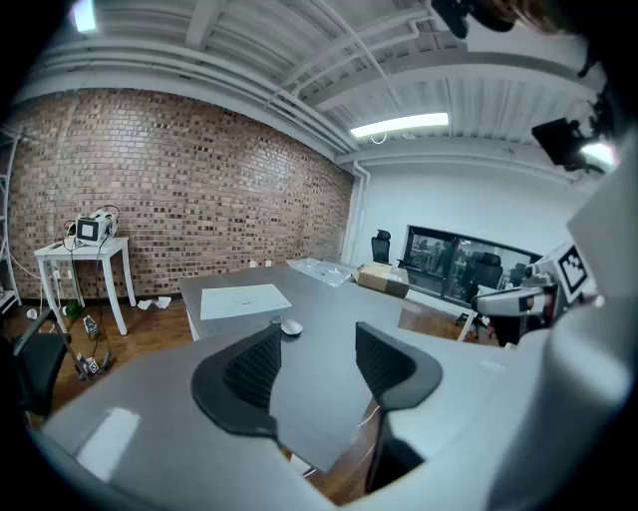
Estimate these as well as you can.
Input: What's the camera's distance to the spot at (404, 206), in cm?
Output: about 266.6 centimetres
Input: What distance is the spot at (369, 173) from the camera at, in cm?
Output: about 279.6 centimetres
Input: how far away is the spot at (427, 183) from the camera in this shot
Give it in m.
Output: about 2.367 metres
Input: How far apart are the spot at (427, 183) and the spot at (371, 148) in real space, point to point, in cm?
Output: about 126.2 centimetres
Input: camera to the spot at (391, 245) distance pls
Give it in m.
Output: about 2.856 metres
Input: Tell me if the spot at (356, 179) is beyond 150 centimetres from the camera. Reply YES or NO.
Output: YES
